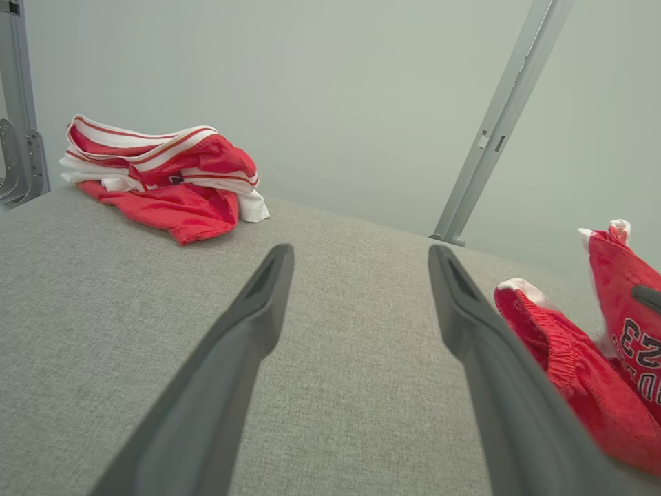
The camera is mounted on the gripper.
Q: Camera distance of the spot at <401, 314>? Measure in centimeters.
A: 31.8
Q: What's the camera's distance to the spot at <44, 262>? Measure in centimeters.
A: 27.2
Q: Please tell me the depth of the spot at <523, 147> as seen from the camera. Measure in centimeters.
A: 67.3
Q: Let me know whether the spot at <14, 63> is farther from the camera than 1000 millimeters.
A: No.
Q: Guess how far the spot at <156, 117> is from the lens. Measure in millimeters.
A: 664
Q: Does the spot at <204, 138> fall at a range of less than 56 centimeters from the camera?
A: Yes.
